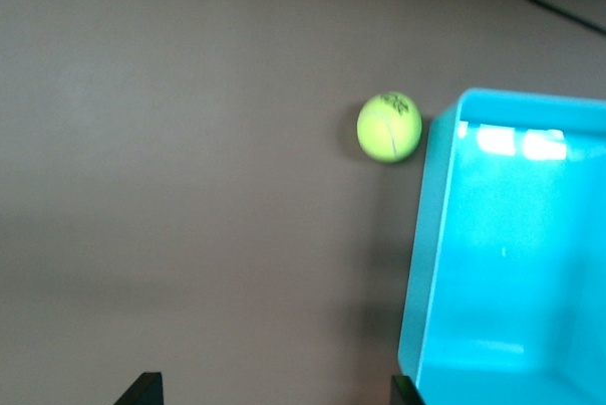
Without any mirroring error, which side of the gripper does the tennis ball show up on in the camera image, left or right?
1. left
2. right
2
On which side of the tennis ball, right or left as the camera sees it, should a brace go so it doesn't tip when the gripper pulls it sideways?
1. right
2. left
2
